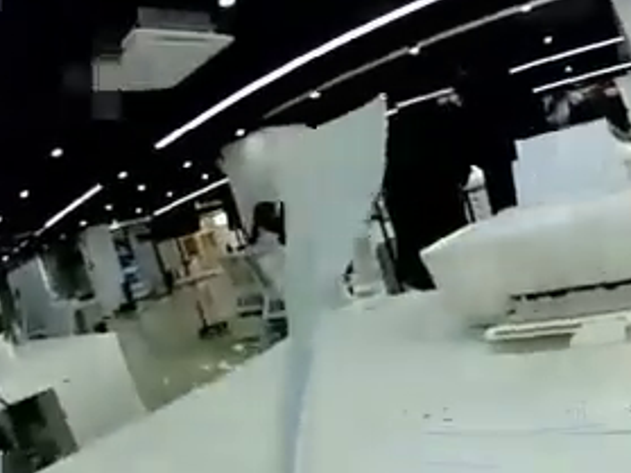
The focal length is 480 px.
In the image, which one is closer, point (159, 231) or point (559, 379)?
point (559, 379)

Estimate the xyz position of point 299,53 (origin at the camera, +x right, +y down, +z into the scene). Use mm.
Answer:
(-138, -1865, 4594)

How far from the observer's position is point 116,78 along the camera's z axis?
10.615 feet

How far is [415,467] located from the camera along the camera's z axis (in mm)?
387

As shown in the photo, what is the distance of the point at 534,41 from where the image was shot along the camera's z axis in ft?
16.908

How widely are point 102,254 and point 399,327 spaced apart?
14.743 feet

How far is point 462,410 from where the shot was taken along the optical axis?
46.9 centimetres

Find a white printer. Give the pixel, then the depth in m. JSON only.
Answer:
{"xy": [564, 256], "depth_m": 0.625}

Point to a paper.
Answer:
(315,218)

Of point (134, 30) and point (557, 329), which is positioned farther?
point (134, 30)

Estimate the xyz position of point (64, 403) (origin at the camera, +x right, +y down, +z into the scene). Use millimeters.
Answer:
(-1087, 714, 1770)

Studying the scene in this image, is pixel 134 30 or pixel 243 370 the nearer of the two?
pixel 243 370

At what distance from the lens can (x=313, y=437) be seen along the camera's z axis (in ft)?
1.666

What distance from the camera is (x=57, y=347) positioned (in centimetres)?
212.5

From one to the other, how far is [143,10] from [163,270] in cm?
287.0

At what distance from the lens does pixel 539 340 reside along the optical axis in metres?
0.589

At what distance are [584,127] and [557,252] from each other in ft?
1.188

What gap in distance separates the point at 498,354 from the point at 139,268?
4.728 metres

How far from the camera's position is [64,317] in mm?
3260
